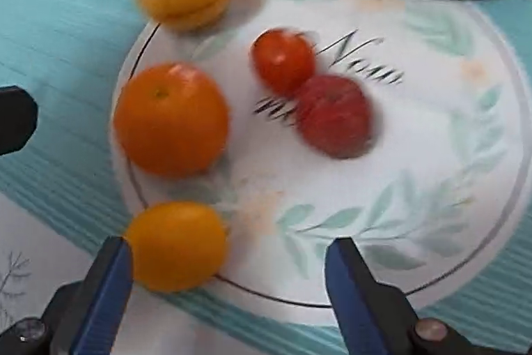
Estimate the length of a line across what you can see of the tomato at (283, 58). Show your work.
Real span ≈ 2.6 cm
Endpoints: (261, 80), (305, 37)
Span in pixels = √((305 − 261)² + (80 − 37)²) = 62 px
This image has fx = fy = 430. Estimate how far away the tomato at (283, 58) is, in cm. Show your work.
Depth = focal length × real span ÷ span in pixels = 430 × 2.6 ÷ 62 = 18.0 cm
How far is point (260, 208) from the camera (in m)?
0.164
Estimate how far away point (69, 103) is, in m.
0.205
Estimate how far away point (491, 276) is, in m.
0.135
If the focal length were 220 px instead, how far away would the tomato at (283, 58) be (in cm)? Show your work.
Depth = focal length × real span ÷ span in pixels = 220 × 2.6 ÷ 62 = 9.2 cm
